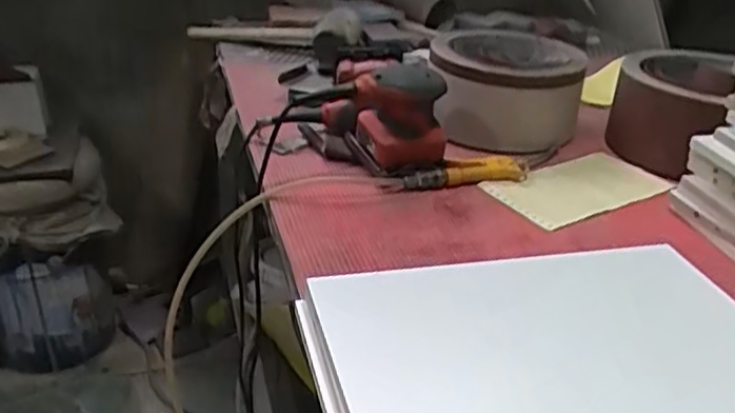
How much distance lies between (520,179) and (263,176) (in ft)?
1.098

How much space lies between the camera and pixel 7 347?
1613 mm

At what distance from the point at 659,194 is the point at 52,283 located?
4.063ft

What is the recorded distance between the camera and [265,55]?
1387 mm

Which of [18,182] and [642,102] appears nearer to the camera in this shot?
[642,102]

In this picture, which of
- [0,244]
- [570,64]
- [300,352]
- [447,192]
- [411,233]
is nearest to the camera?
[411,233]

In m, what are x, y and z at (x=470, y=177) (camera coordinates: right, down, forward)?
(0.131, -0.037, 0.908)

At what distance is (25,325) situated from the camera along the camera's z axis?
5.179 ft

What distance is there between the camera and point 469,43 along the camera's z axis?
3.628 ft

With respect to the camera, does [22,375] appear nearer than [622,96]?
No

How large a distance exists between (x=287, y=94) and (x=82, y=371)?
3.106 ft

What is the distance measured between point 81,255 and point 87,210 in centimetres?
11.0

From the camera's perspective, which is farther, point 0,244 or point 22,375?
point 22,375

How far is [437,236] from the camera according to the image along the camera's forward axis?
31.46 inches

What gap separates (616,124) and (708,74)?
14.3 centimetres

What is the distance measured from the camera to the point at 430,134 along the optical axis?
3.043 ft

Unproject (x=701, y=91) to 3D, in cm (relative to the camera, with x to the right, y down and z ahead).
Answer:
(49.1, -17.0, 104.6)

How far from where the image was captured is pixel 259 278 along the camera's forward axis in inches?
61.80

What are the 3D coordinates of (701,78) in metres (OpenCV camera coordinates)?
(0.488, -0.187, 1.038)

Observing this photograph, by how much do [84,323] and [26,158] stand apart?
1.356 ft

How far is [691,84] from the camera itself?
3.414 ft

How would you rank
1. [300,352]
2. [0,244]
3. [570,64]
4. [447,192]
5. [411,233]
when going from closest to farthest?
[411,233]
[447,192]
[570,64]
[0,244]
[300,352]

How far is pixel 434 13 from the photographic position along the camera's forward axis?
1581 mm
